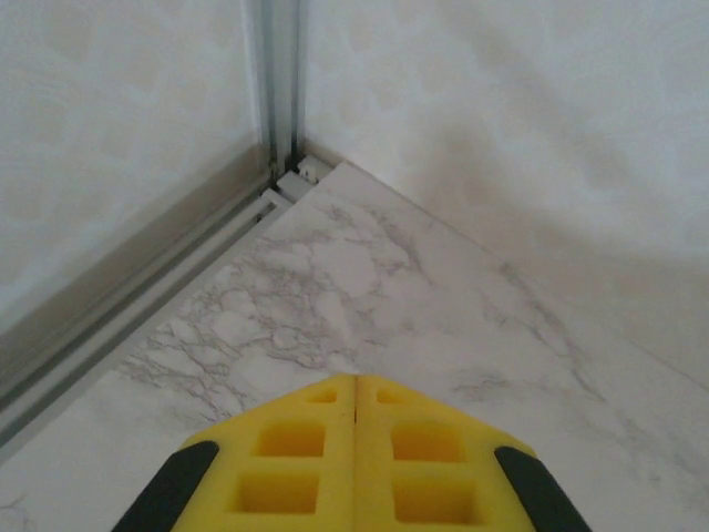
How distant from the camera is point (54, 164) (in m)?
0.257

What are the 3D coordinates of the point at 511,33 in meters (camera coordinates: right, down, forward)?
(0.090, -0.131, 0.244)

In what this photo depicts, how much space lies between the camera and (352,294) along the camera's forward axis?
13.20 inches

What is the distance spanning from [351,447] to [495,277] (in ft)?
1.041

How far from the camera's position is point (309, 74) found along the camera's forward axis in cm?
36.6

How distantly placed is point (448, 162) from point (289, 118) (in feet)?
0.506

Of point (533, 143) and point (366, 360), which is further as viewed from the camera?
point (366, 360)

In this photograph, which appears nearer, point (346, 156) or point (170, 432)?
point (170, 432)

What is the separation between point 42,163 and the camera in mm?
250

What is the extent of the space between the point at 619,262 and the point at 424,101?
0.177 m

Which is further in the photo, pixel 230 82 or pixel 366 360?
pixel 230 82

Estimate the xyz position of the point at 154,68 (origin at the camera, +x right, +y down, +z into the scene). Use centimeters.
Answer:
(-12.8, -12.6, 27.7)

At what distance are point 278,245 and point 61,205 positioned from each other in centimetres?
15.0

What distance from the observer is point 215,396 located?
284mm

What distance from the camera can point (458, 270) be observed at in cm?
35.8

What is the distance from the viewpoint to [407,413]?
7.4cm

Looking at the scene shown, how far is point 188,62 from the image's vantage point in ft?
0.972

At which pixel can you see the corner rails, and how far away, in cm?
(277,100), 37.7 cm
